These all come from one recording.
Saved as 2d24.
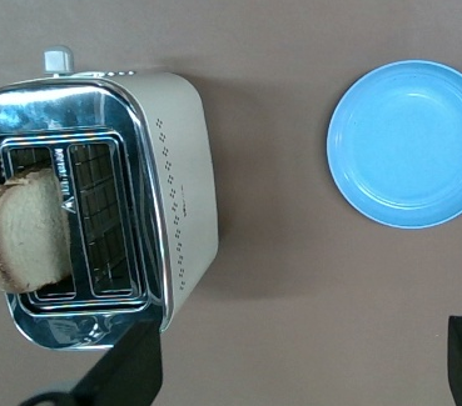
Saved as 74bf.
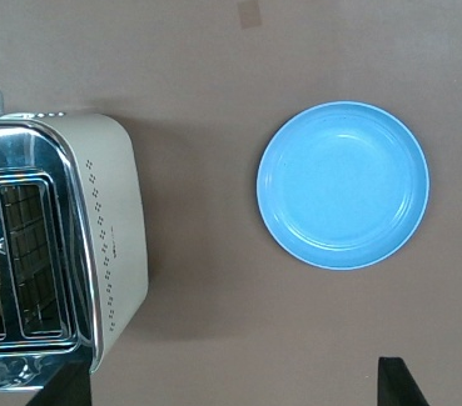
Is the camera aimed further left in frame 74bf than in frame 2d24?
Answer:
No
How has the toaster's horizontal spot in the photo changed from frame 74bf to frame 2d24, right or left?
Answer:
Right
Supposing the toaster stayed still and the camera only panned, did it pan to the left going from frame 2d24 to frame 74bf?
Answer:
No
